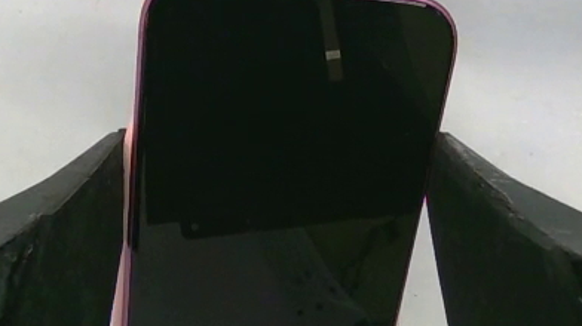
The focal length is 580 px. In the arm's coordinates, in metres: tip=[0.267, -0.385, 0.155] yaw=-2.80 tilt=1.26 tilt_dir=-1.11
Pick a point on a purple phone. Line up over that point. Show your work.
Purple phone: pixel (291, 95)
Going straight down, the gripper lands at: (281, 145)
Error right in the image ≈ 0.010 m
Error up in the image ≈ 0.006 m
Image right, in the arm's axes = (cos(yaw), sin(yaw)) = (cos(-2.80), sin(-2.80)) = (-0.942, -0.335)
Image up, in the arm's axes = (-sin(yaw), cos(yaw)) = (0.335, -0.942)
Move = error right · image right + error up · image up = 0.010 · (-0.942, -0.335) + 0.006 · (0.335, -0.942) = (-0.007, -0.009) m
Goal = tip + move = (0.267, -0.385) + (-0.007, -0.009) = (0.260, -0.394) m
Distance to move = √((-0.007)² + (-0.009)²) = 0.011 m
Lined up already (within 0.02 m)? 0.011 < 0.02, so yes
